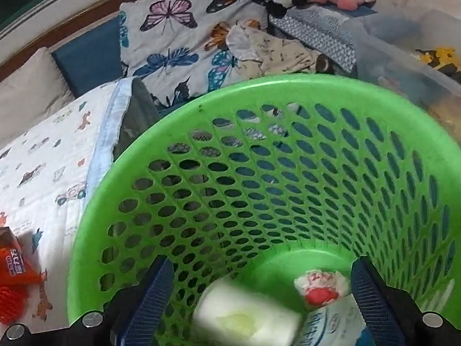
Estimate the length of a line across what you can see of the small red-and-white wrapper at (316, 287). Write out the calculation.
Real size ~ 6.0 cm
Endpoints: (300, 295), (344, 275)
Size in pixels = sqrt((344 - 300)**2 + (295 - 275)**2) = 48 px
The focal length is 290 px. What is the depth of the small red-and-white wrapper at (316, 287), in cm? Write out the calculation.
Depth = focal length * real size / size in pixels = 290 * 6.0 / 48 = 36.2 cm
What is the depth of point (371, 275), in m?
0.10
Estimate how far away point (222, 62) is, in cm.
93.8
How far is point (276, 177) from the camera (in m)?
0.31
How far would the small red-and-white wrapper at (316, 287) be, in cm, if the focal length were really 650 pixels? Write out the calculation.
Depth = focal length * real size / size in pixels = 650 * 6.0 / 48 = 81.2 cm
